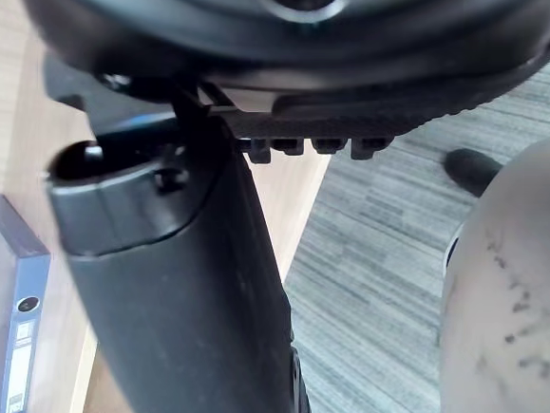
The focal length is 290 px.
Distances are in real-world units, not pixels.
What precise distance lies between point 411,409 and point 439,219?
38.8cm

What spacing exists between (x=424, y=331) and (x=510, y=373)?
1.733 feet

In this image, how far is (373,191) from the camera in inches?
23.34

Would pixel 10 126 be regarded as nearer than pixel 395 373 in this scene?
Yes

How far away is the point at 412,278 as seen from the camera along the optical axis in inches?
21.68

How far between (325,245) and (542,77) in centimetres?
48.4

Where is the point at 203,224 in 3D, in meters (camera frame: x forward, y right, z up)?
(0.047, -0.012, -0.003)

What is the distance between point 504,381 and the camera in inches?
3.71

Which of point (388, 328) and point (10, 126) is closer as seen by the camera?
point (10, 126)

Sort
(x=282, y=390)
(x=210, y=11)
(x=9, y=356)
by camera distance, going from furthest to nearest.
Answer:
(x=9, y=356), (x=282, y=390), (x=210, y=11)

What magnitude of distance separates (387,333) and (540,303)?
56.4 centimetres

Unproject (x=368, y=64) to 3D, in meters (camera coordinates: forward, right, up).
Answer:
(0.045, 0.015, 0.022)

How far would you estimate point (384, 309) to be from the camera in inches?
23.08

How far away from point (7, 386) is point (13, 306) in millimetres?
143

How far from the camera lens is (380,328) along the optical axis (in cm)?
59.1

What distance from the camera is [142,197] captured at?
0.044m

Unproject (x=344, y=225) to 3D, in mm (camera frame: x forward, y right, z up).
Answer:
(633, 156, -43)

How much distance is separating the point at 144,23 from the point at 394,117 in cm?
5.2

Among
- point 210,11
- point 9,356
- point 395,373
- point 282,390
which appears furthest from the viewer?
point 395,373

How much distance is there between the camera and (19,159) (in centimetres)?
39.4

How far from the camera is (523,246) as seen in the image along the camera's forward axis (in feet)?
0.346

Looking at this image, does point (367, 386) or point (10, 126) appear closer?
point (10, 126)

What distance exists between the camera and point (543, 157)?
0.134 m
